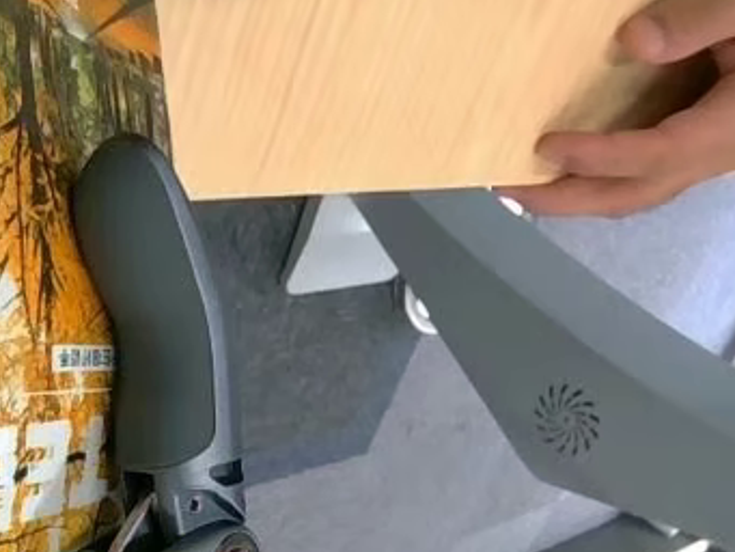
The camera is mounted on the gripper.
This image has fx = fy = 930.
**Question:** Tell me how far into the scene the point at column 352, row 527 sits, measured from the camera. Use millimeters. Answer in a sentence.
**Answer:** From the viewpoint of this photo, the point at column 352, row 527 is 2236 millimeters away.

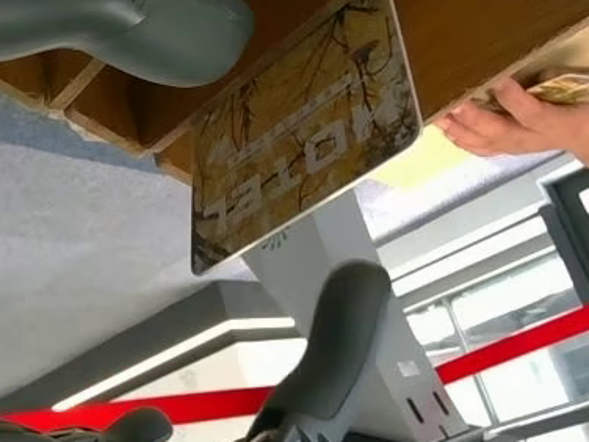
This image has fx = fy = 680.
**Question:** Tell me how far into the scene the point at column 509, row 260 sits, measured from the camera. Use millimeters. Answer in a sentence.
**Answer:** From the viewpoint of this photo, the point at column 509, row 260 is 3833 millimeters away.

